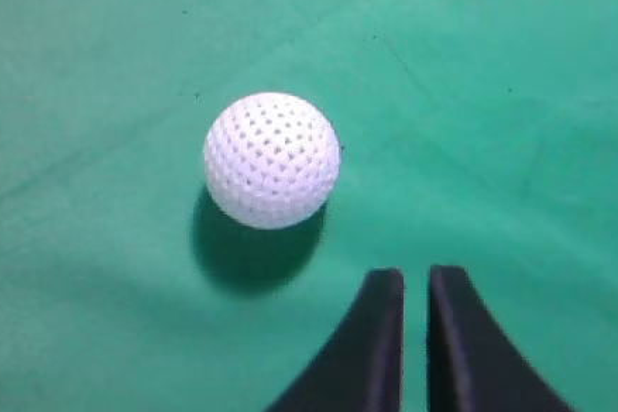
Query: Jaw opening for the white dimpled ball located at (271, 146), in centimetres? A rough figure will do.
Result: Roughly 4 centimeters.
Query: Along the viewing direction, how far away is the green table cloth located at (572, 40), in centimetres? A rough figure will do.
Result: Roughly 24 centimeters.
